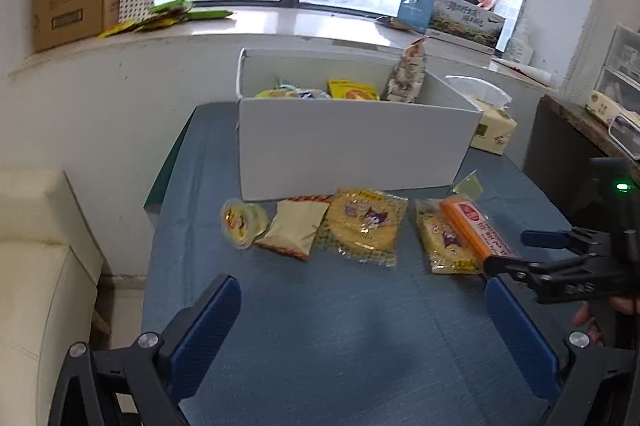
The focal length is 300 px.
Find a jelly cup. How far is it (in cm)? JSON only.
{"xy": [242, 222], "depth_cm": 25.1}
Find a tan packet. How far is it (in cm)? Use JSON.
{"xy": [293, 227], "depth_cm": 27.1}
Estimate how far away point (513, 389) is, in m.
0.195
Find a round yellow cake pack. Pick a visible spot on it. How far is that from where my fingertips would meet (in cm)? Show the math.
Where the fingertips would meet: pixel (364, 268), depth: about 13.1 cm
Round yellow cake pack: pixel (365, 224), depth: about 29.6 cm
Ahead = object depth - fingertip depth = 29.6 - 13.1 = 16.5 cm
Right of the fingertips: about 0.1 cm
Down from the fingertips: about 0.0 cm
Total distance = sqrt(ahead^2 + right^2 + down^2) = sqrt(16.5^2 + 0.1^2 + 0.0^2) = 16.5 cm
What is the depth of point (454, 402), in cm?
18.4
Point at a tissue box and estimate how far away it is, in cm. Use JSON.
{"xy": [493, 128], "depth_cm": 50.8}
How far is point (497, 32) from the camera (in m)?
0.873
